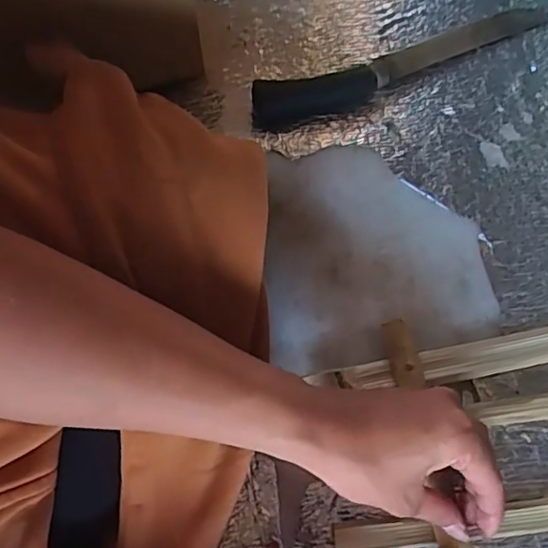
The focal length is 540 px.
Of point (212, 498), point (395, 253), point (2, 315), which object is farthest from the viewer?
point (395, 253)

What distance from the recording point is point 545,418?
0.39 meters

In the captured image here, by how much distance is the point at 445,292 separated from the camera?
41.5 cm

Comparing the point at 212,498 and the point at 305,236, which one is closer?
the point at 212,498

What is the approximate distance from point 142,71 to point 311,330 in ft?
0.88

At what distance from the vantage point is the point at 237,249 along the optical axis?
0.32m

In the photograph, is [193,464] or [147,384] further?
[193,464]

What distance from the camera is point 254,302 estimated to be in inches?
13.23

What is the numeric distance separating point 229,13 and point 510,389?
0.41 metres

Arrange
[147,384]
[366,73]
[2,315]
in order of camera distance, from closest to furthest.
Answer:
[2,315] < [147,384] < [366,73]

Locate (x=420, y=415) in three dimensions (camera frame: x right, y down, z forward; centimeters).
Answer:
(8.5, 8.2, 31.3)

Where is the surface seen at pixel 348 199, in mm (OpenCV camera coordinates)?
(59, -59, 431)

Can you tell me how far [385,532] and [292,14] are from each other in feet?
1.44

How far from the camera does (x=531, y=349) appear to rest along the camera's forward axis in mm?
404

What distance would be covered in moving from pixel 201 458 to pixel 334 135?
0.903 feet

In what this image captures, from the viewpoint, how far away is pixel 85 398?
0.26m

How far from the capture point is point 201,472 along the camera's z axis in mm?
339

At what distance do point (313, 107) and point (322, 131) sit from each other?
0.02m

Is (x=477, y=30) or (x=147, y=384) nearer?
(x=147, y=384)

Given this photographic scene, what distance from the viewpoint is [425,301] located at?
1.357 ft

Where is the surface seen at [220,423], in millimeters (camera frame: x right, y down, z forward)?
(-29, 79, 286)

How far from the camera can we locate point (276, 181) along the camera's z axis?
17.10 inches

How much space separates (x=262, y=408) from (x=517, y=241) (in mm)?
262
